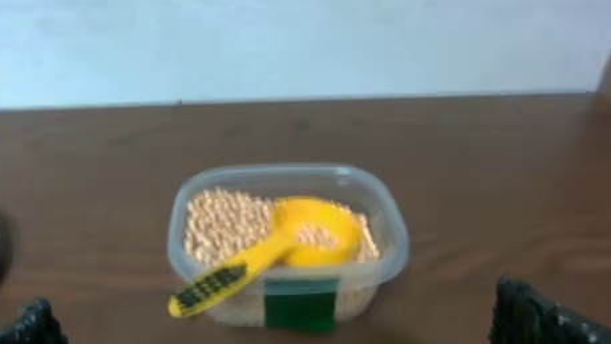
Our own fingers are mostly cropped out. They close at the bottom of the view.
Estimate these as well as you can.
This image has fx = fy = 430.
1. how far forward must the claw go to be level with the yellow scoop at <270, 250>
155 millimeters
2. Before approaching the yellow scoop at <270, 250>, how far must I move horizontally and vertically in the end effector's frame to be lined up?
right: 4 millimeters; down: 80 millimeters
